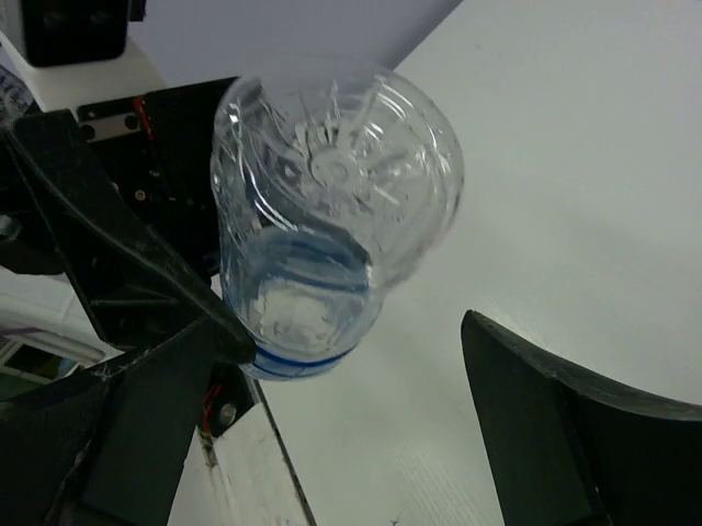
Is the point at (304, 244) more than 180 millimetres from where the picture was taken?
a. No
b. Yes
a
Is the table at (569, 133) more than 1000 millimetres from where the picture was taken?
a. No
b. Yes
a
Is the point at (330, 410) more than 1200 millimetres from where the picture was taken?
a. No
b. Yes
a
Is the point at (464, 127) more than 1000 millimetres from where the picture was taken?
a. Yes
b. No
b
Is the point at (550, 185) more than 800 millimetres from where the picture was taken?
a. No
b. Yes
a
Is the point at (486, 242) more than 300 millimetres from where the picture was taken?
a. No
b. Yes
b
